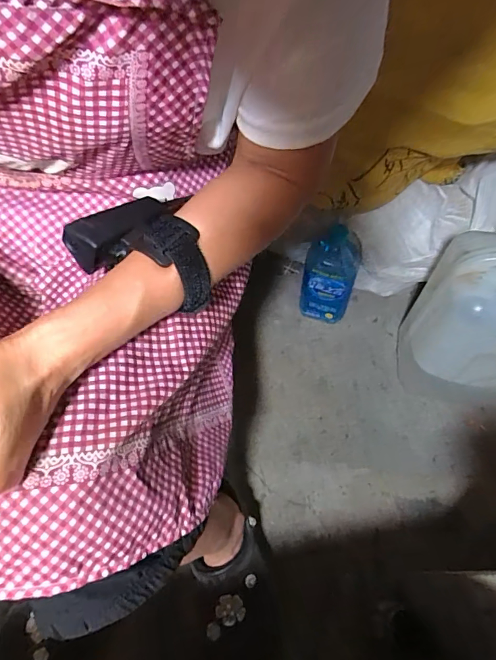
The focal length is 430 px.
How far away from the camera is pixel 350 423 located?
2.379ft

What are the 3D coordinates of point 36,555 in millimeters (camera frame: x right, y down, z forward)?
(-115, 123, 232)

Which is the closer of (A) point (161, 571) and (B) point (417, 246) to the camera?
(A) point (161, 571)

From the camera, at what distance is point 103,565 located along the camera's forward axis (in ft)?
0.833

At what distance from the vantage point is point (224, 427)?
1.380 feet

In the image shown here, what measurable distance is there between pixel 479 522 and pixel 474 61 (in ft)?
2.025

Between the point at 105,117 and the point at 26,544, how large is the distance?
0.234m

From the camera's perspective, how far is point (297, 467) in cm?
68.7

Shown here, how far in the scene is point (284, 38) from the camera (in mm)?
208

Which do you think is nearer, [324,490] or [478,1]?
[478,1]

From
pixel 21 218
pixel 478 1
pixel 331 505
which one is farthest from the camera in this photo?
pixel 331 505

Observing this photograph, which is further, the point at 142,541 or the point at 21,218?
the point at 21,218

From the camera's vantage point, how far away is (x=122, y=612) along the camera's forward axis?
0.284m

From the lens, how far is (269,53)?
217 millimetres

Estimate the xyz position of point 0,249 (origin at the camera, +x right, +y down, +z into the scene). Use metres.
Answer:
(-0.195, -0.064, 0.338)

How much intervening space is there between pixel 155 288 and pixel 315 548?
0.539 m

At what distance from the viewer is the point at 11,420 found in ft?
0.653

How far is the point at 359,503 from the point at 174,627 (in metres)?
0.316

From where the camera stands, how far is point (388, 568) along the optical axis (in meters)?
0.594

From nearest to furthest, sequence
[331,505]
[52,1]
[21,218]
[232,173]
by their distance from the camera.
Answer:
[52,1], [232,173], [21,218], [331,505]

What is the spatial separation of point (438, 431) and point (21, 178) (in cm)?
68.6

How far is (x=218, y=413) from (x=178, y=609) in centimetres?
35.8

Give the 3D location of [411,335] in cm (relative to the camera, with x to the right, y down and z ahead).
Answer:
(26.0, 0.8, 67.9)
